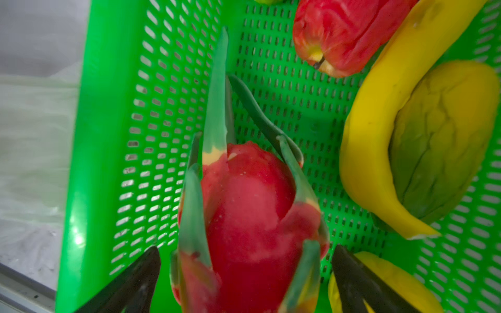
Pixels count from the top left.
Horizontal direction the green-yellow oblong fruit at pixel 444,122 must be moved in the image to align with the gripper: left.
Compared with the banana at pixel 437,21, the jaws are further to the left in the image.
